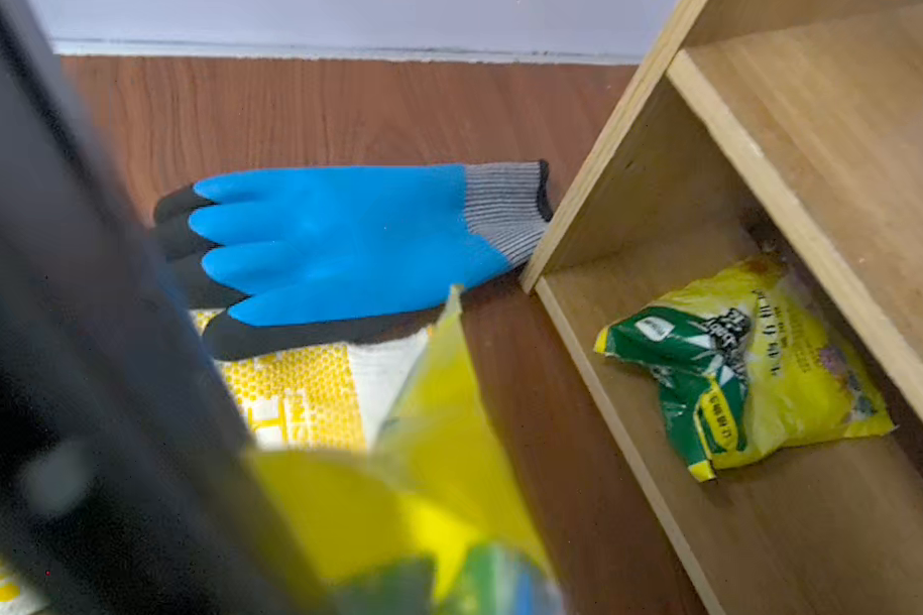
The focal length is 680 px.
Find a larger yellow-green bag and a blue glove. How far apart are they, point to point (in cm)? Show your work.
Larger yellow-green bag: pixel (765, 382), depth ≈ 35.7 cm
Blue glove: pixel (327, 251), depth ≈ 38.7 cm
Difference in the image plane ≈ 24.1 cm
Depth difference = 38.7 - 35.7 = 3.0 cm
Distance = √(difference in the image plane² + depth difference²) = √(24.1² + 3.0²) = 24.3 cm
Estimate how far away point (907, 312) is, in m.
0.222
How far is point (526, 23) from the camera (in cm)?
54.8
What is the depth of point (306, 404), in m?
0.348
